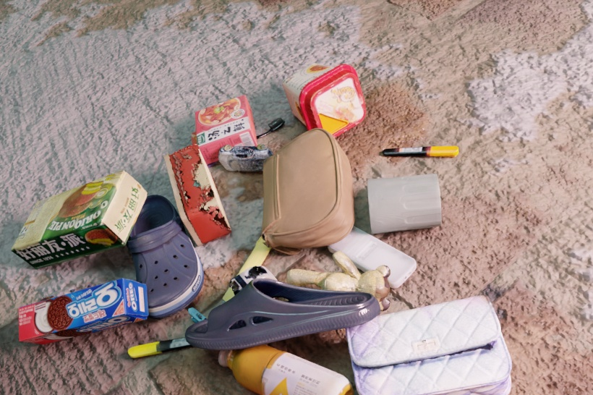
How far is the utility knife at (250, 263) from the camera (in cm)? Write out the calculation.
Edges: (263, 237), (224, 301)
True span across the view ≈ 11.7 cm
Apparent span = √((263 − 224)² + (301 − 237)²) = 75 px
Focal length ≈ 660 px
Distance from the camera = focal length × true span / apparent span = 660 × 11.7 / 75 = 103.0 cm
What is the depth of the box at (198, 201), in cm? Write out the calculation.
Edges: (179, 149), (212, 240)
True span across the view ≈ 16.2 cm
Apparent span = √((212 − 179)² + (240 − 149)²) = 97 px
Distance from the camera = focal length × true span / apparent span = 660 × 16.2 / 97 = 110.2 cm
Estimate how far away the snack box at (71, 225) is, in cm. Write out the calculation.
Edges: (11, 248), (146, 198)
True span across the view ≈ 24.0 cm
Apparent span = √((146 − 11)² + (248 − 198)²) = 144 px
Distance from the camera = focal length × true span / apparent span = 660 × 24.0 / 144 = 110.0 cm
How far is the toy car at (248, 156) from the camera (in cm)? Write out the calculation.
Edges: (218, 153), (272, 153)
True span across the view ≈ 9.6 cm
Apparent span = 272 − 218 = 54 px
Distance from the camera = focal length × true span / apparent span = 660 × 9.6 / 54 = 117.3 cm
